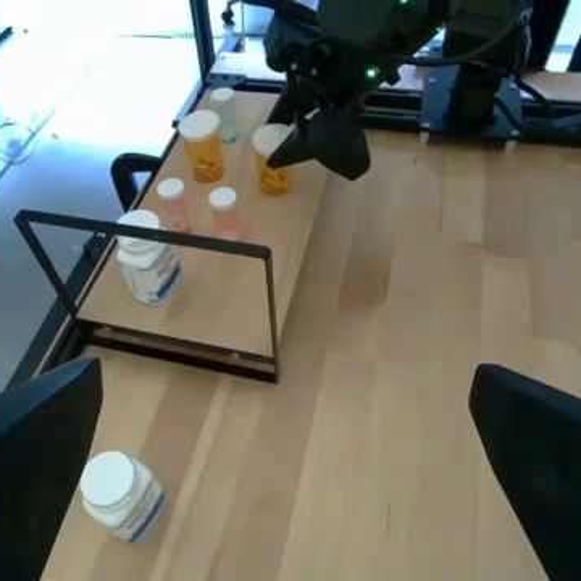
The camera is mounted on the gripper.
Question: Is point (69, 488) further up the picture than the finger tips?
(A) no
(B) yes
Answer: (A) no

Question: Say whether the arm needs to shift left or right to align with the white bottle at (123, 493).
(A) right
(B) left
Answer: (B) left

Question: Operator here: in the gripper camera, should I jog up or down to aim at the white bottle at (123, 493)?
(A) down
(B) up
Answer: (A) down

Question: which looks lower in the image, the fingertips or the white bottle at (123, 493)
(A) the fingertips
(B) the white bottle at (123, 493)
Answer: (B) the white bottle at (123, 493)

